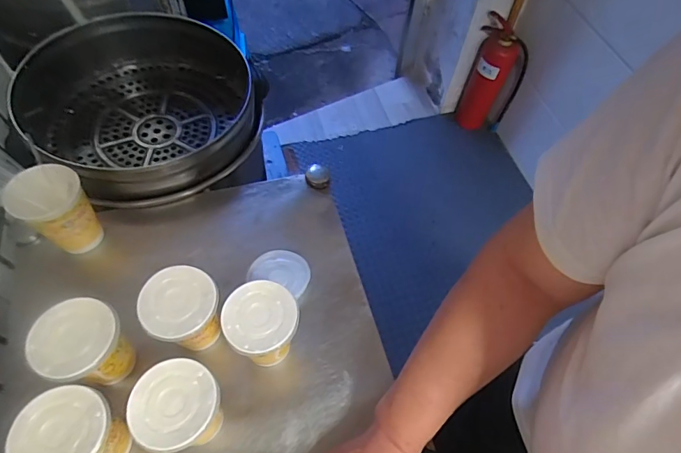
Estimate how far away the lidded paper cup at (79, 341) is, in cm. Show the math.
Opposite edges: (24, 349), (134, 350)
Physical size ≈ 11.8 cm
Apparent size = √((134 − 24)² + (350 − 349)²) = 110 px
Focal length ≈ 420 px
Distance from the camera = focal length × physical size / apparent size = 420 × 11.8 / 110 = 45.1 cm
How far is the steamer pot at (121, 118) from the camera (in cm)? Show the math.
Opposite edges: (8, 107), (262, 107)
Physical size ≈ 41.2 cm
Apparent size = 262 − 8 = 254 px
Distance from the camera = focal length × physical size / apparent size = 420 × 41.2 / 254 = 68.1 cm
